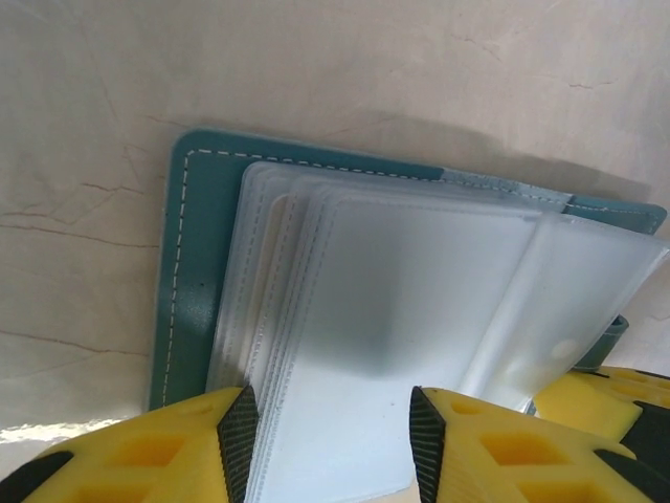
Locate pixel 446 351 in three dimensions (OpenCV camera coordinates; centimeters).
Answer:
(3.2, 2.7, 11.2)

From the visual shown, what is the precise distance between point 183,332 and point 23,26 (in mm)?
59

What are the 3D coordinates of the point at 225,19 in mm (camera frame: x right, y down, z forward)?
(-17, -38, 67)

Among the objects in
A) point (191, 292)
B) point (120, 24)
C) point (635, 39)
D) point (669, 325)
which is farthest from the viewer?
point (669, 325)

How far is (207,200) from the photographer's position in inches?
3.03

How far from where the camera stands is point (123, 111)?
0.07m

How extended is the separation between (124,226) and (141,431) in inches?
1.41

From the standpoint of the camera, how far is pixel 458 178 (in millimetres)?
102

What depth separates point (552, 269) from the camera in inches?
4.55

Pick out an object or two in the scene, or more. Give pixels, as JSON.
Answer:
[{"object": "clear sleeves", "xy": [419, 314]}]

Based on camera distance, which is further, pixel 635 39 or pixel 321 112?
pixel 635 39

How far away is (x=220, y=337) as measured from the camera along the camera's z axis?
0.09 meters

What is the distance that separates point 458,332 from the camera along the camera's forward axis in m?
0.11

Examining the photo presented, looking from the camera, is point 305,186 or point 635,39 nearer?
point 305,186

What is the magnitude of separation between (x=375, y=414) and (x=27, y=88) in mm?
101

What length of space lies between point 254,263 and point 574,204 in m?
0.10

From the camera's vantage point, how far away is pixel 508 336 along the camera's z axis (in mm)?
123

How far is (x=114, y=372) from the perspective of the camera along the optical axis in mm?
87
